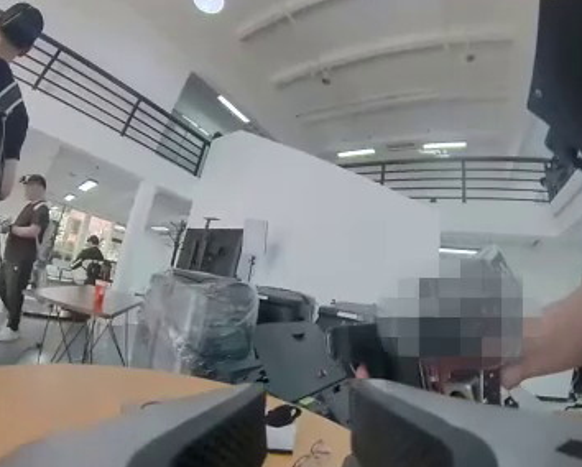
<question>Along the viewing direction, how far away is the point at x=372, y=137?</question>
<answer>908.2 cm</answer>
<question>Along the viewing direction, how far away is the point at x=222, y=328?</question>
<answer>166.5 cm</answer>
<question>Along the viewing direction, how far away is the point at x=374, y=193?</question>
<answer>342.5 cm</answer>
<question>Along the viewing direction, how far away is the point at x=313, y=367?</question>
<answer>126.8 cm</answer>
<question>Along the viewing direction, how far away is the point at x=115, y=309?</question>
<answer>182.5 cm</answer>
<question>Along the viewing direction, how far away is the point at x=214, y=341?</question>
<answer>160.6 cm</answer>
